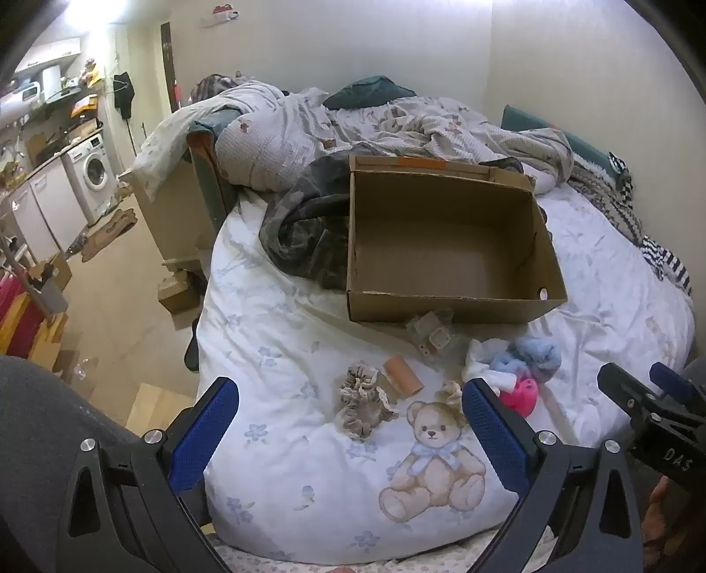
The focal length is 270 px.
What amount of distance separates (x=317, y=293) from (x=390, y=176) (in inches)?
7.63

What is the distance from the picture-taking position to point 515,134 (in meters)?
0.744

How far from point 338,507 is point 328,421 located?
3.66 inches

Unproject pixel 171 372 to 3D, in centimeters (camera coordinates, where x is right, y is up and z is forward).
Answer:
(-62.8, -25.7, 78.3)

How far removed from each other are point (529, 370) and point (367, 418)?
19.6cm

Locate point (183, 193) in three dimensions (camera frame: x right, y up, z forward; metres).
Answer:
(-0.522, 0.333, 0.691)

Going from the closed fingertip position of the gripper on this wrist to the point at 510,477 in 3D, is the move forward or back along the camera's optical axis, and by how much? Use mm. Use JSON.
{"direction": "back", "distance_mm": 71}

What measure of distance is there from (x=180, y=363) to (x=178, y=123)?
79.3 cm

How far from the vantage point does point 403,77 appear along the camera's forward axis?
127.1cm

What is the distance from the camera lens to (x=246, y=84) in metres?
0.889

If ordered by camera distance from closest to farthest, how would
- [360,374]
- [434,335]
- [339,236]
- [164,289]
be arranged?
1. [360,374]
2. [434,335]
3. [339,236]
4. [164,289]

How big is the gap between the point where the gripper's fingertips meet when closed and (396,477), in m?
0.168

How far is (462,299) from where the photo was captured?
0.269m

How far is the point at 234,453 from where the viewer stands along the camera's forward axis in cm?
23.0

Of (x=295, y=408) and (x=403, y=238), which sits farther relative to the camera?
(x=403, y=238)

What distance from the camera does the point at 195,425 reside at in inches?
2.84

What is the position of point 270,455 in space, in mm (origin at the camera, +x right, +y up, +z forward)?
(-80, -156, 233)

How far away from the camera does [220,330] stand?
1.109ft

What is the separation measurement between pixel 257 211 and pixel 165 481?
0.568 metres

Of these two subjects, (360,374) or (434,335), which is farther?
(434,335)

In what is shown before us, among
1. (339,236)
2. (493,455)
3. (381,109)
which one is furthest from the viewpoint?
(381,109)

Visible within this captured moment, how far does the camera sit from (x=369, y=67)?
48.07 inches

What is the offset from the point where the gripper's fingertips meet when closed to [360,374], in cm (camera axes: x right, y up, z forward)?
(1.1, -4.1, 13.8)

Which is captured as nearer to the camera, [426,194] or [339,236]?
[426,194]

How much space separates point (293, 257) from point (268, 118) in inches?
16.08

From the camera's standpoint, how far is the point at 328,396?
0.924 feet

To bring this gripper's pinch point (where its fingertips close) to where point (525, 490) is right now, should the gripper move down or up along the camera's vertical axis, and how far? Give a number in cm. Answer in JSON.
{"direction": "down", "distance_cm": 1.9}
